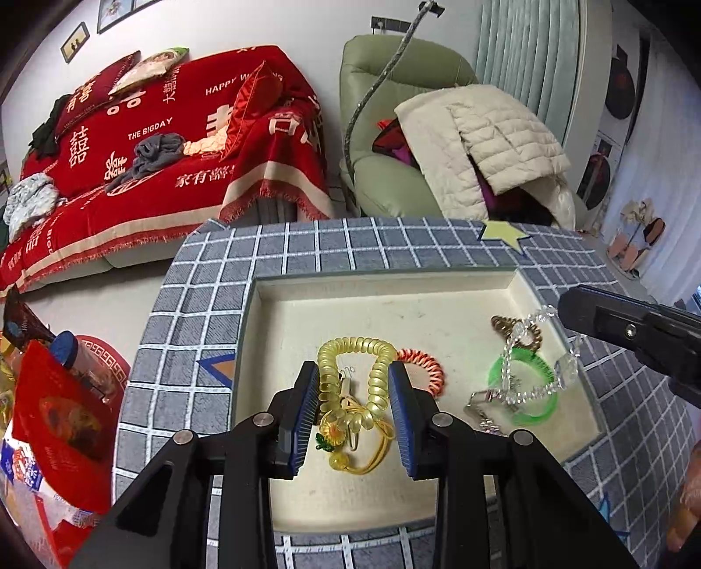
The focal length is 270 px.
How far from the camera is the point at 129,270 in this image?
1043 millimetres

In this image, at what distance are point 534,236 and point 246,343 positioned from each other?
0.470m

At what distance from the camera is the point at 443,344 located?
0.237 m

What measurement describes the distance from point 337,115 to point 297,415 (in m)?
1.577

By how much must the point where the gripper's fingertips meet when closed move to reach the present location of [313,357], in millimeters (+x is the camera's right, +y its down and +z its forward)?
(-33, 14, 92)

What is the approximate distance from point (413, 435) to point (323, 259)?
26.0 cm

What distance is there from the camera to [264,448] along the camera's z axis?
69mm

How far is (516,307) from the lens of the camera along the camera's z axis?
272 millimetres

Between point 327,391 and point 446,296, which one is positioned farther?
point 446,296

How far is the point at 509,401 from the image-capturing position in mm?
193

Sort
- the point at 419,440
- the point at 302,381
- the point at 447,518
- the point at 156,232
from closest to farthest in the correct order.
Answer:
the point at 447,518
the point at 419,440
the point at 302,381
the point at 156,232

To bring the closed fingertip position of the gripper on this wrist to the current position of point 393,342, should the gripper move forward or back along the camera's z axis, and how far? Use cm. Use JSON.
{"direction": "forward", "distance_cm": 10.7}

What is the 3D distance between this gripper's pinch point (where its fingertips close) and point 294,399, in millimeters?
46

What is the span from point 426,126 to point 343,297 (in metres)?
0.614

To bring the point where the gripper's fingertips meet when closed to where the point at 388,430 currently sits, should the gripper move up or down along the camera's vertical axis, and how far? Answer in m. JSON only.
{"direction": "down", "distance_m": 0.060}

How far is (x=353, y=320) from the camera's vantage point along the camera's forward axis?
0.252 m

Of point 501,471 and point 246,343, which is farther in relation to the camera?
point 246,343

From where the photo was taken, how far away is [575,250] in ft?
1.268

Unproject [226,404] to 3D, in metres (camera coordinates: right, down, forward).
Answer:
(-0.102, 0.084, 0.189)

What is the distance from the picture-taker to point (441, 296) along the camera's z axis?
0.277m

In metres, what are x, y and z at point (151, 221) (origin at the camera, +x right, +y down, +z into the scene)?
(-0.732, -0.283, 0.746)

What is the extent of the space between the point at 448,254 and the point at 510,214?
416 mm

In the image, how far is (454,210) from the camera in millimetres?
560

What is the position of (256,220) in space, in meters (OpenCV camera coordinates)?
(-0.339, -0.275, 0.875)

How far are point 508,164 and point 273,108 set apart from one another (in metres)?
0.879

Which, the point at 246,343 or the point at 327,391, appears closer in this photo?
the point at 327,391

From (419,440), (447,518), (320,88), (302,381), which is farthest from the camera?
(320,88)
